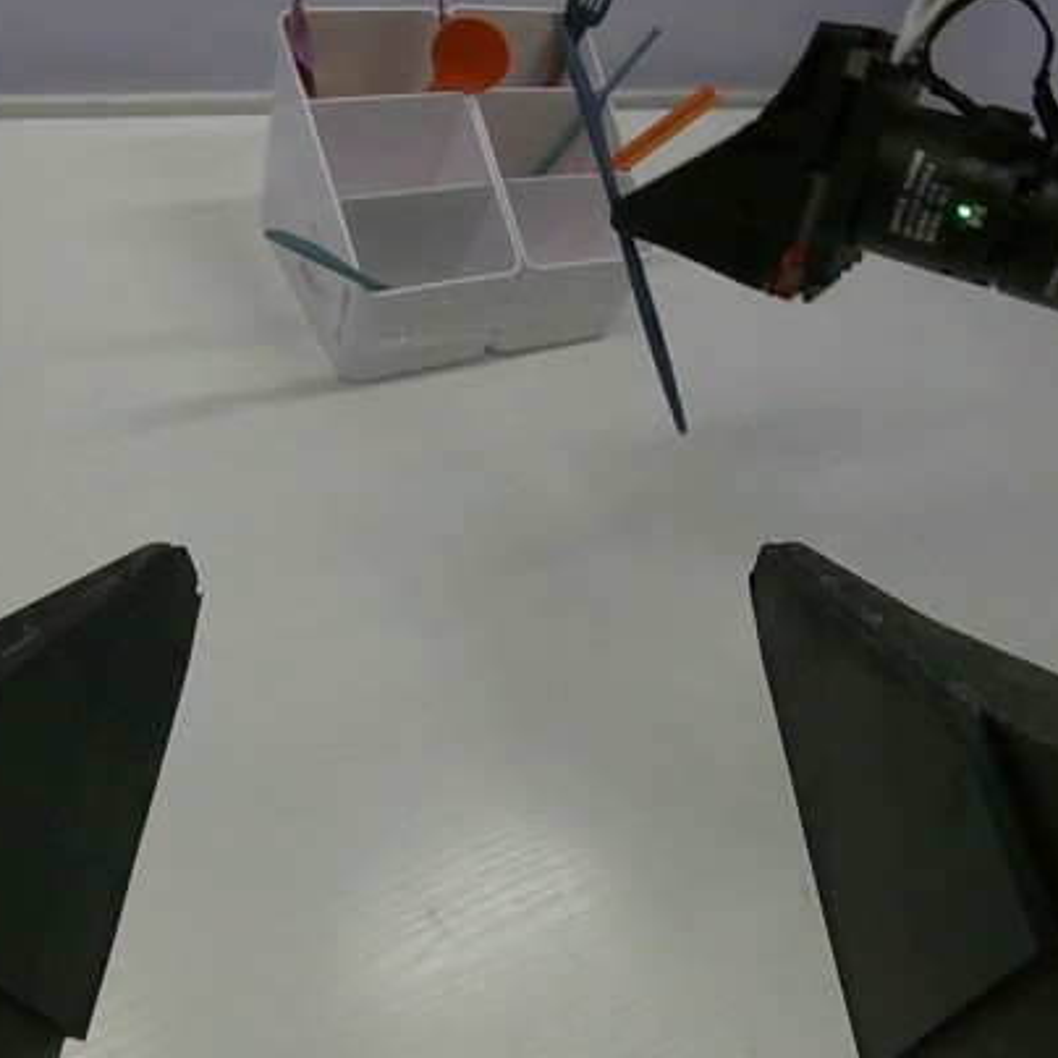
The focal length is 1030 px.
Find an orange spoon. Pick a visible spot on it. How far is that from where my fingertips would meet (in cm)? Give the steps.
Where the fingertips would meet: at (472, 556), depth ≈ 14.9 cm
Orange spoon: at (467, 51), depth ≈ 54.3 cm
Ahead = object depth - fingertip depth = 54.3 - 14.9 = 39.4 cm
Right of the fingertips ≈ -1.8 cm
Down from the fingertips ≈ -22.5 cm
Total distance = sqrt(ahead^2 + right^2 + down^2) = sqrt(39.4^2 + (-1.8)^2 + (-22.5)^2) = 45.4 cm
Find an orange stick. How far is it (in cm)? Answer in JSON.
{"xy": [671, 127], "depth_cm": 59.6}
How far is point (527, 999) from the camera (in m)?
0.39
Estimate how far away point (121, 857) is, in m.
0.12
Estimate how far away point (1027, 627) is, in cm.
59.3
